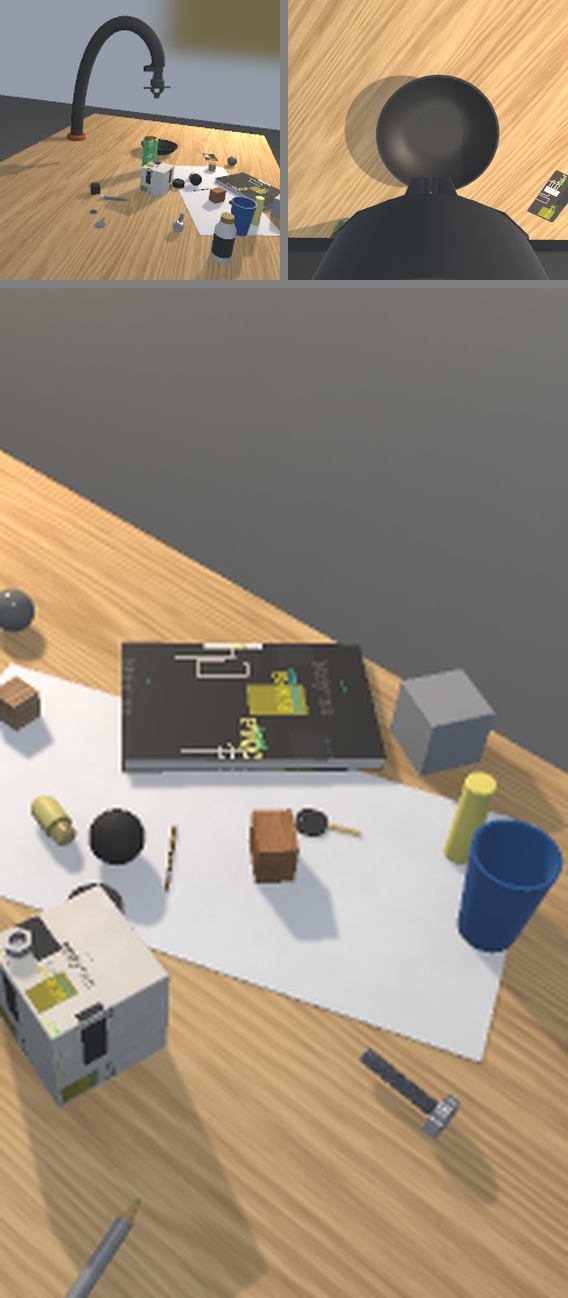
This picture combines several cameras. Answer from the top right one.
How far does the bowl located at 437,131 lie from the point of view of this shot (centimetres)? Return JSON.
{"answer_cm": 35.6}

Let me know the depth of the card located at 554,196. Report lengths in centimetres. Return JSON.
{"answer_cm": 39.8}

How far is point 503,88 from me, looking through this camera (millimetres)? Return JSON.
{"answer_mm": 343}

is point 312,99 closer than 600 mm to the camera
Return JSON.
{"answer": true}

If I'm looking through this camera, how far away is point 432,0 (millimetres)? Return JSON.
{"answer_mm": 307}

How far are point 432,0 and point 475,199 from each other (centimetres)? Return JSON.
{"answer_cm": 30.3}

